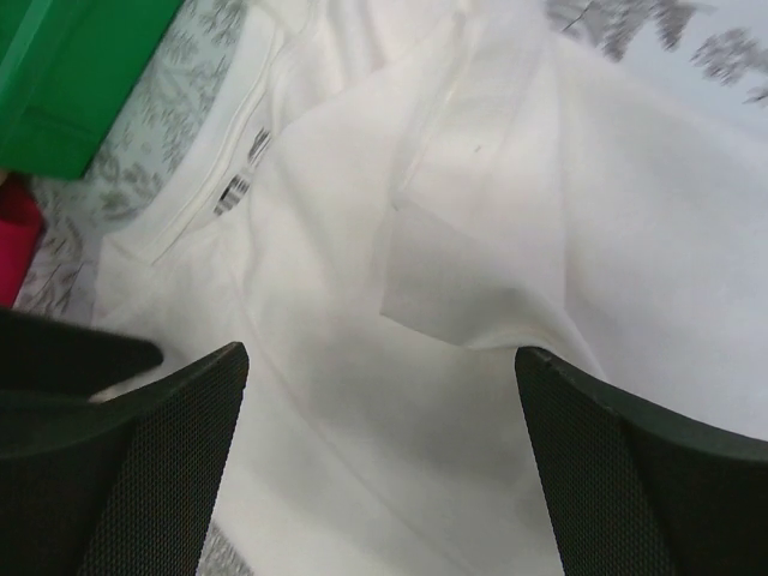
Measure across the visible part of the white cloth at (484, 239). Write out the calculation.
Real size ≈ 25.9 cm
Edges: (224, 530), (628, 79)
Apparent size = √((628 − 224)² + (530 − 79)²) = 605 px
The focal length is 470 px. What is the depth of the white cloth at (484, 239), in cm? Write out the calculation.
Depth = focal length × real size / apparent size = 470 × 25.9 / 605 = 20.1 cm
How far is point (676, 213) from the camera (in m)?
0.160
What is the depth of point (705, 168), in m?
0.157
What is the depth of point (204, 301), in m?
0.239
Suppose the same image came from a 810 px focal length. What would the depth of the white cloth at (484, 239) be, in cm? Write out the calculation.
Depth = focal length × real size / apparent size = 810 × 25.9 / 605 = 34.7 cm
